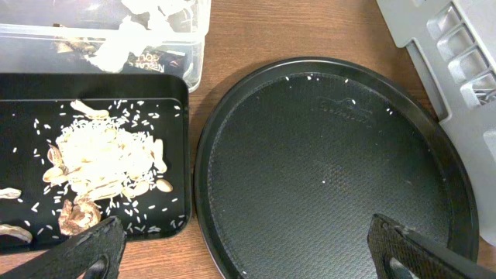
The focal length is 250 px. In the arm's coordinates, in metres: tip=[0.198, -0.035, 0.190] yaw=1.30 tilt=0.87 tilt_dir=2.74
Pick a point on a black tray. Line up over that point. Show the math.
Black tray: pixel (35, 94)
Spot straight below the gripper: (219, 241)
Gap right in the image ≈ -0.227 m
Gap up in the image ≈ 0.160 m
Image right, in the arm's axes = (cos(yaw), sin(yaw)) = (cos(1.30), sin(1.30)) = (0.267, 0.964)
Image up, in the arm's axes = (-sin(yaw), cos(yaw)) = (-0.964, 0.267)
Move = gap right * image right + gap up * image up = -0.227 * (0.267, 0.964) + 0.160 * (-0.964, 0.267) = (-0.215, -0.176) m
New position = tip + move = (0.198, -0.035) + (-0.215, -0.176) = (-0.017, -0.211) m
Length of the move = sqrt((-0.215)^2 + (-0.176)^2) = 0.278 m
Lined up already (within 0.02 m)? 0.278 >= 0.02, so no
